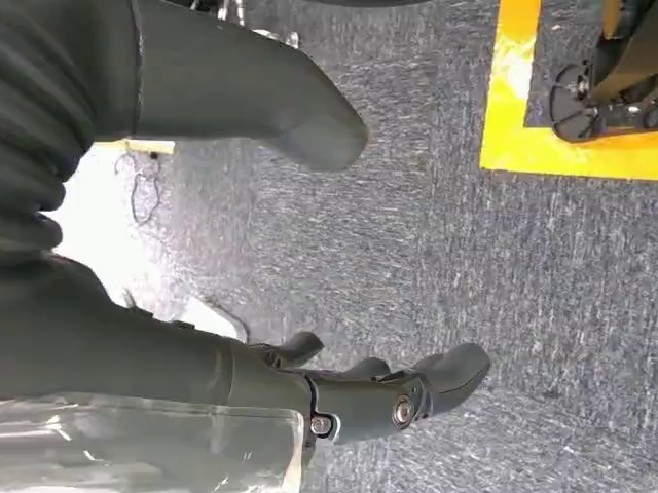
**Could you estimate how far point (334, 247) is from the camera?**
Around 84.3 cm.

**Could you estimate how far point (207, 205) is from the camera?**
Around 120.8 cm.

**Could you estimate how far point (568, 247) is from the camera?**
Around 52.1 cm.

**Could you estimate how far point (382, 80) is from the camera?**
Around 73.6 cm.

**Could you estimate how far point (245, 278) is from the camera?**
Around 108.0 cm.

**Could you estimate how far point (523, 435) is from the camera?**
Around 56.8 cm.

